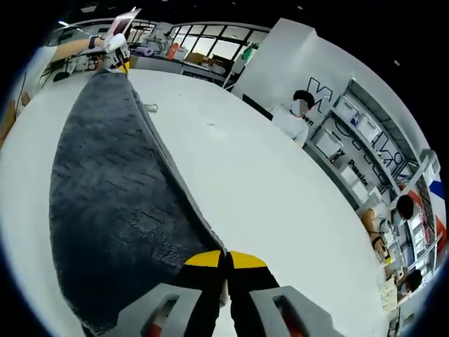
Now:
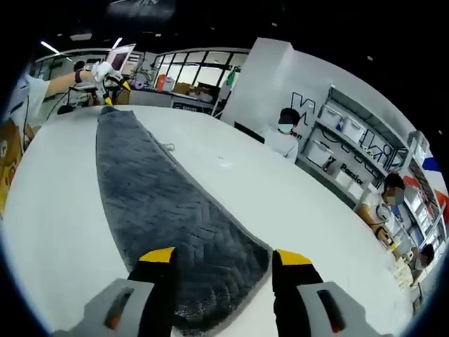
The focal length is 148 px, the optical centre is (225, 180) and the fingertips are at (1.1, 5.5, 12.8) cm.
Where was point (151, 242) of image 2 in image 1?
[74, 224]
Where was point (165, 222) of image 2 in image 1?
[100, 199]
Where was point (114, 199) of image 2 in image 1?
[60, 166]
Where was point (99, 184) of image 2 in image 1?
[57, 148]
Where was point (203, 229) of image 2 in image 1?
[144, 215]
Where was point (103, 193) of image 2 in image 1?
[55, 159]
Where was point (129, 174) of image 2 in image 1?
[87, 136]
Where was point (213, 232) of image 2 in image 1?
[159, 221]
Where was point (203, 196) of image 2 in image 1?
[164, 169]
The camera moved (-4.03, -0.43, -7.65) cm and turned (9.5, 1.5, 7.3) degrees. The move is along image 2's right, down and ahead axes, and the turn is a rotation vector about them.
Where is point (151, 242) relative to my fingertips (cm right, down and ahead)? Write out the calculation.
In image 1: (74, 224)
Lens distortion: too large to triangulate
Estimated depth ~ 13.5 cm
Right of the camera ~ -8.0 cm
Down from the camera ~ 6.7 cm
From the fingertips = (right, down, depth) - fingertips = (-8.0, 6.7, 13.5) - (1.1, 5.5, 12.8) = (-9.1, 1.2, 0.7) cm
Between the fingers? no
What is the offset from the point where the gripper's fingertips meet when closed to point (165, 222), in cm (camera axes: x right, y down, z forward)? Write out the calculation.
In image 1: (100, 199)
Lens distortion: too large to triangulate
Estimated depth ~ 16.7 cm
Right of the camera ~ -7.4 cm
Down from the camera ~ 5.3 cm
From the fingertips = (right, down, depth) - fingertips = (-7.4, 5.3, 16.7) - (1.1, 5.5, 12.8) = (-8.5, -0.2, 3.9) cm
Between the fingers? no
